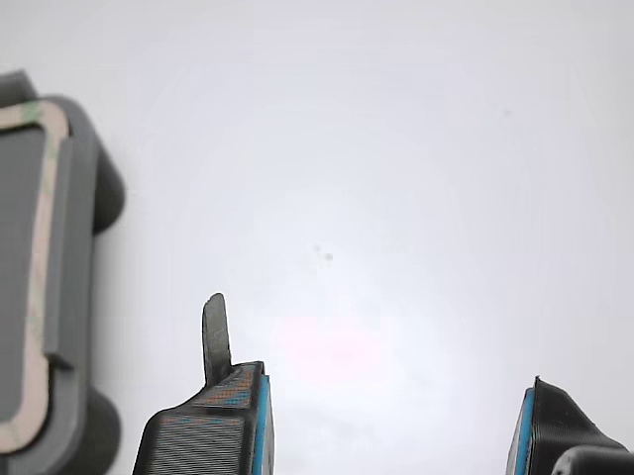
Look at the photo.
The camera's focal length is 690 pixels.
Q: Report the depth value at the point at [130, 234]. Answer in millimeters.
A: It's about 318 millimeters away.
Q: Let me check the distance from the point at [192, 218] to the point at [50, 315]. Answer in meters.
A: Approximately 0.108 meters.
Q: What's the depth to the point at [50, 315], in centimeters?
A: Around 22.6 centimeters.
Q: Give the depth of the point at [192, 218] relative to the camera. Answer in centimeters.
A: Close to 32.0 centimeters.
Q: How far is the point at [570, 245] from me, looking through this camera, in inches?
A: The depth is 12.0 inches.
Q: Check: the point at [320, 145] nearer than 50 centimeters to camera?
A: yes
